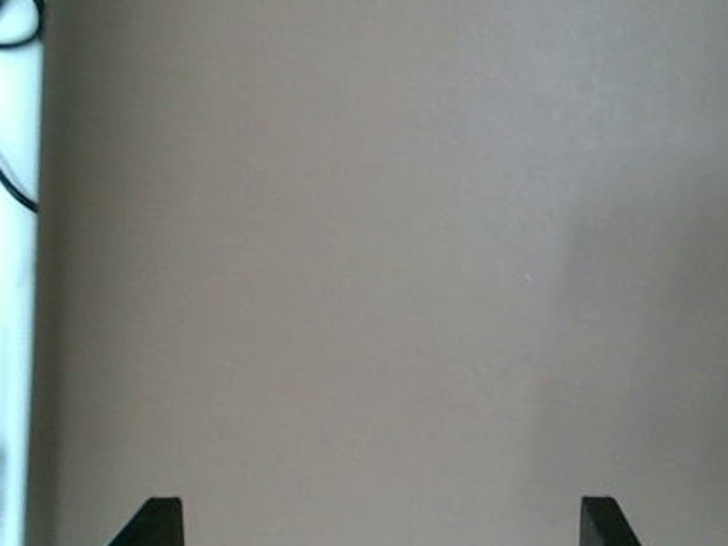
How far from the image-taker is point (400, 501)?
42.1 centimetres

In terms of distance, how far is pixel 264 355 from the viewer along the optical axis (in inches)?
17.51

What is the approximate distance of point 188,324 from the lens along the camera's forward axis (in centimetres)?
46.6

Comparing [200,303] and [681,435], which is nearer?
[681,435]

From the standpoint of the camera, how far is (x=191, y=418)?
1.573ft

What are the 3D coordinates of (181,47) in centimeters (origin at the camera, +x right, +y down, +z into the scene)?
(-11.4, -14.2, 43.2)

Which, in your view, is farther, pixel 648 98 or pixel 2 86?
pixel 2 86

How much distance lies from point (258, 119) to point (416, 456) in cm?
22.7

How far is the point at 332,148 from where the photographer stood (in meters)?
0.40

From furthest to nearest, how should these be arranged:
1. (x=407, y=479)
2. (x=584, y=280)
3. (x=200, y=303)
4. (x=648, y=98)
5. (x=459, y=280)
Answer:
(x=200, y=303), (x=407, y=479), (x=459, y=280), (x=584, y=280), (x=648, y=98)

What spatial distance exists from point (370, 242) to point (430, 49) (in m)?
0.12

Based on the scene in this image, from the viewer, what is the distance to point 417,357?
0.40 metres

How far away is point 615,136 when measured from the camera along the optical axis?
33.2 centimetres

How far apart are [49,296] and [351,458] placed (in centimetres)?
25.9

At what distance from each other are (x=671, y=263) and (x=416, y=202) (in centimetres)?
14.2

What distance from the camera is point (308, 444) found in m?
0.44

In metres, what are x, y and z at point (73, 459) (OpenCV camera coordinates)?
(-0.219, 0.142, 0.535)

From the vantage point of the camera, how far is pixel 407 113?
37.7cm

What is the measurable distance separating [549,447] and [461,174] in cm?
16.1

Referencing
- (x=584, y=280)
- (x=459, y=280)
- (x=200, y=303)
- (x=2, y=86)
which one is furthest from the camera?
(x=2, y=86)

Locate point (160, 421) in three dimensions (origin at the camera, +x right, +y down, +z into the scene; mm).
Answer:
(-142, 104, 492)

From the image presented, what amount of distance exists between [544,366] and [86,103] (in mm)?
349

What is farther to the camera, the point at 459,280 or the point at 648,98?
the point at 459,280
